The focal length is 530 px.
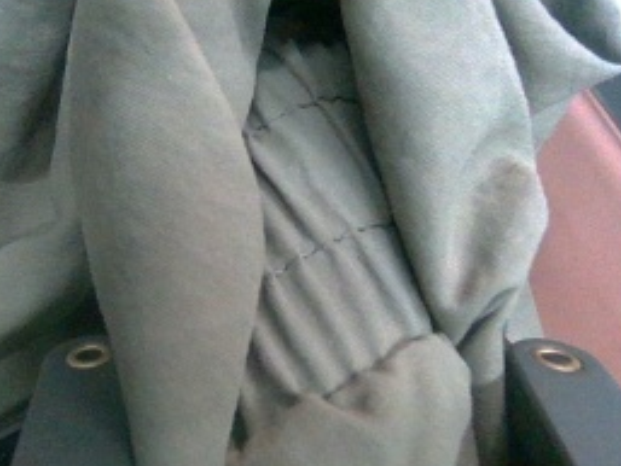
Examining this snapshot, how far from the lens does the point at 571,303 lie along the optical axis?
0.636 ft

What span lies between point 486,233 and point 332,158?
0.03m

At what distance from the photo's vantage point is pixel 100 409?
0.06 meters

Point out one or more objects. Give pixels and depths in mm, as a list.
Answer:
- cloth (165,206): 60 mm

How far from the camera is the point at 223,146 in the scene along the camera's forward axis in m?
0.06

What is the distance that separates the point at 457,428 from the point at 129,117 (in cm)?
5.5

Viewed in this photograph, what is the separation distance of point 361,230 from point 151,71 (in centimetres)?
3.5

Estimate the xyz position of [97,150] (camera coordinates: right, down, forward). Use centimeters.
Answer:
(-2.5, -1.0, 6.1)

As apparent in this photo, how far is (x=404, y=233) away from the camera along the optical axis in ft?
0.25

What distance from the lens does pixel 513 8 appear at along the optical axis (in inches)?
3.66

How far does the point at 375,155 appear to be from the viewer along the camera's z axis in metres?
0.08

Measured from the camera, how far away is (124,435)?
0.193 ft

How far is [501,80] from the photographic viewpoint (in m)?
0.08

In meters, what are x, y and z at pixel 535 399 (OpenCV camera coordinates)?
(0.027, 0.021, 0.068)
